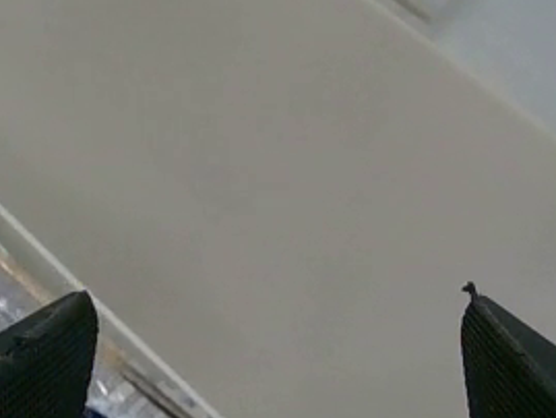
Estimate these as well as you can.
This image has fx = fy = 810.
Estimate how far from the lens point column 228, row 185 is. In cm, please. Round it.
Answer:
59 centimeters.
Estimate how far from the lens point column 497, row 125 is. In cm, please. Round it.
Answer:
56 centimeters.
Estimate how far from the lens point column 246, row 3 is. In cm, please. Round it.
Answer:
54 centimeters.
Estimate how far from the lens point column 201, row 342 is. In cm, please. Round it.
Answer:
65 centimeters.
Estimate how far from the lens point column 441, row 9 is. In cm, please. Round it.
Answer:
57 centimeters.
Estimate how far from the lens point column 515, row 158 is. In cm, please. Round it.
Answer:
57 centimeters.
